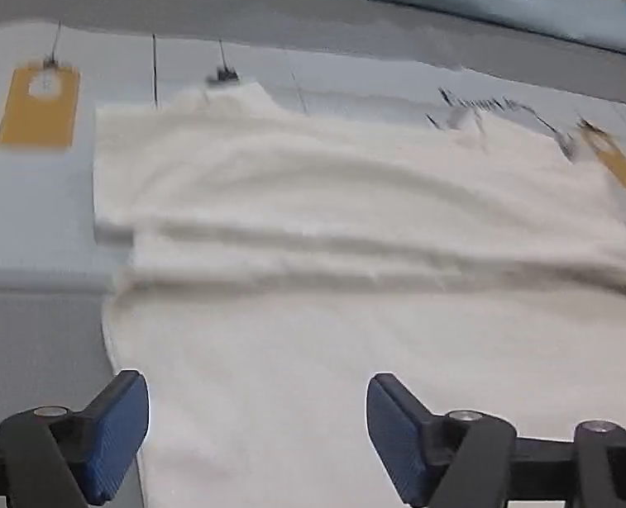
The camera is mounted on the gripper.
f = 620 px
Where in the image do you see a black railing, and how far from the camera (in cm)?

not in frame

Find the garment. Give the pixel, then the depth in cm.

column 360, row 279, 42.8cm

